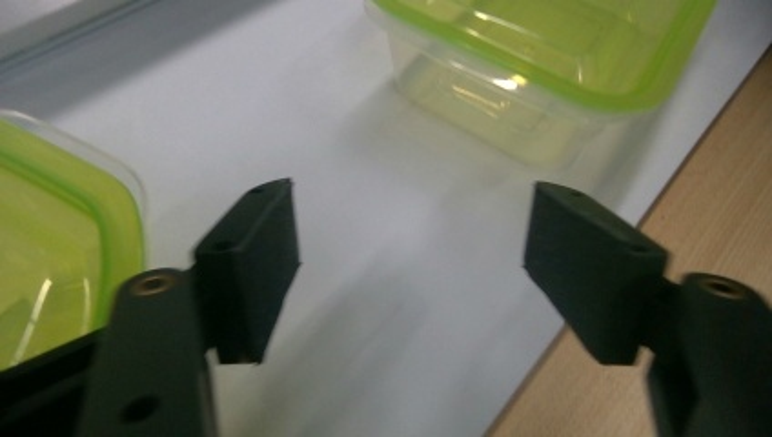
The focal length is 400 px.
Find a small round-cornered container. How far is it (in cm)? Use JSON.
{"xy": [599, 62], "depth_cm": 20.1}
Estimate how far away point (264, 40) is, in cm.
19.9
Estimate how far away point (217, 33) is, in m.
0.20
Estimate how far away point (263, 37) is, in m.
0.20
